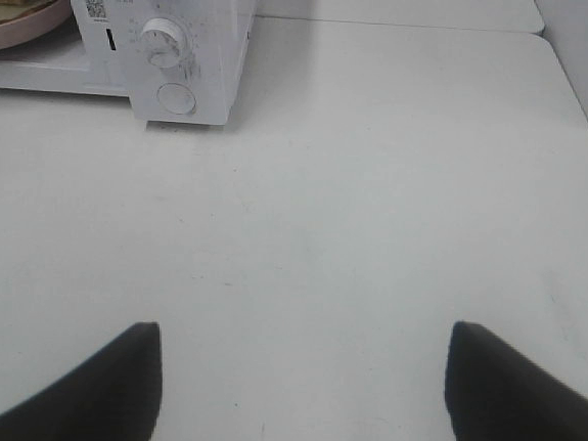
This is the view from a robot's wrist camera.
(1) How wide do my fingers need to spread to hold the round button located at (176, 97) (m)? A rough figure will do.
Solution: It's about 0.03 meters across.
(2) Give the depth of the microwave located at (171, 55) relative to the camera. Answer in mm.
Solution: Somewhere near 440 millimeters.
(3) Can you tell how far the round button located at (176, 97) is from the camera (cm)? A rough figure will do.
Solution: Approximately 49 centimeters.
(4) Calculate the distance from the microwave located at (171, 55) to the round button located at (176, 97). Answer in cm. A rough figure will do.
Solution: It's about 6 centimeters.
